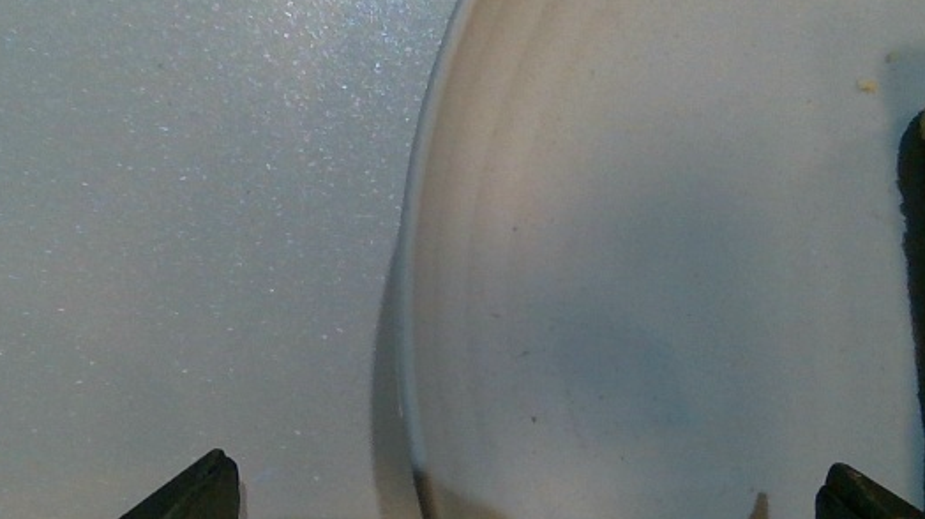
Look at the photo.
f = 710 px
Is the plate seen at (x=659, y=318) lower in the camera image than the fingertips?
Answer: No.
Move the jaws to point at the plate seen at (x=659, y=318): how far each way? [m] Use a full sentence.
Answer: To line the gripper up with the plate, it should move 0.024 metres right and 0.014 metres up.
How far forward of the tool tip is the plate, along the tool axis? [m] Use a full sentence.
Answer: The remaining forward travel before the fingers are even with the plate is 0.023 metres.
